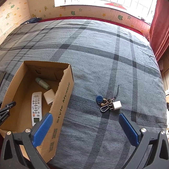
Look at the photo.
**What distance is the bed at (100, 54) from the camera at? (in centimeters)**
41.0 cm

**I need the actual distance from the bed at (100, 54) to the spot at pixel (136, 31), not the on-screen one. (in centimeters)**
90.2 cm

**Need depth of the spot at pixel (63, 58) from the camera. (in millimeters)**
392 mm

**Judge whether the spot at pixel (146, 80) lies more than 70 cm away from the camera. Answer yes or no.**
no

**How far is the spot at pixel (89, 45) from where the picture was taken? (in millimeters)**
452 mm

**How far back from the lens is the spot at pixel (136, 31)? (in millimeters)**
745 mm

